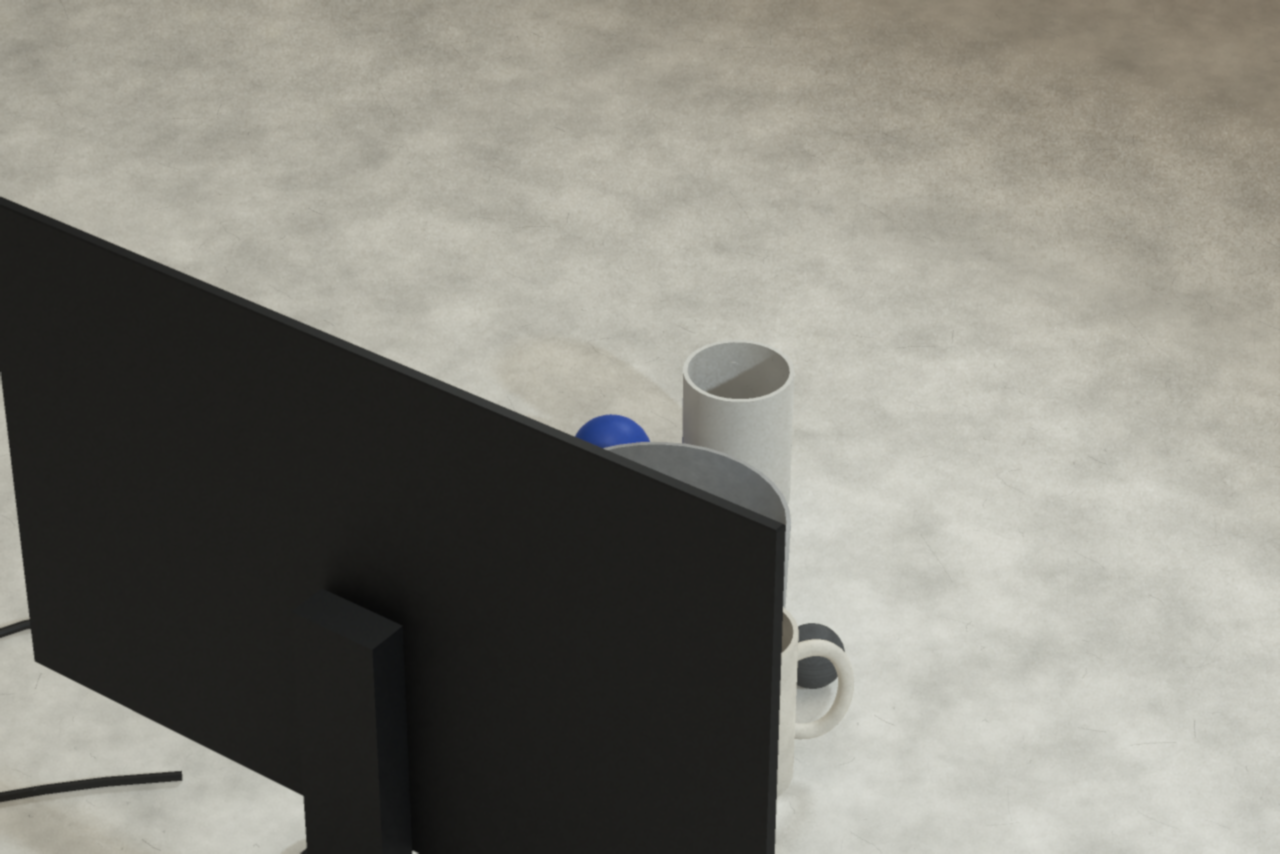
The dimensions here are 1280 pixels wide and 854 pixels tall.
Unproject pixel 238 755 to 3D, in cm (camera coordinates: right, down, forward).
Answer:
(-22.7, 18.6, 202.2)

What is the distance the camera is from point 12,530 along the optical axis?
7.916 feet

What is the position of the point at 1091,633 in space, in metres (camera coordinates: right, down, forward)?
(0.293, 0.134, 2.325)

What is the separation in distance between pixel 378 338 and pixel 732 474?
38.9 cm

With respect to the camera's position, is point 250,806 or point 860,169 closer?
point 250,806

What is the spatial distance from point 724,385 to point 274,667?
56.4 cm

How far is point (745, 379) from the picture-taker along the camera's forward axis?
2435mm

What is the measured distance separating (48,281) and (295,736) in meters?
0.29

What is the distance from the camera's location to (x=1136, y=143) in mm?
2843

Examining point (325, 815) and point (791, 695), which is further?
point (791, 695)

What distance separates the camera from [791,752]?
7.174 ft

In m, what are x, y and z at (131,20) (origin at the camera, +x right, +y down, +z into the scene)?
(-0.427, -0.341, 3.004)

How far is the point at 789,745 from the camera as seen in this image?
2.18 metres

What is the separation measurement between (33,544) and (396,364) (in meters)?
0.35

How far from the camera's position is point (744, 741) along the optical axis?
1758 mm

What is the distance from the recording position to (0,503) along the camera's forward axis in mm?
2438

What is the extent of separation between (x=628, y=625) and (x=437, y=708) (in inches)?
6.60

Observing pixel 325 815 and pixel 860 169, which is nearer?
pixel 325 815

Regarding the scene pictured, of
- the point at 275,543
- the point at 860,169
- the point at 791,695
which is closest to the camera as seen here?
the point at 275,543

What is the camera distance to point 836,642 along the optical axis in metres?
2.26

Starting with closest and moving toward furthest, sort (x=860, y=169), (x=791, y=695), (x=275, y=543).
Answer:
(x=275, y=543), (x=791, y=695), (x=860, y=169)

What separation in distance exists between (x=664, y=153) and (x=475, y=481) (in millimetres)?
1073

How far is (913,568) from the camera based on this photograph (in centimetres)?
238.2
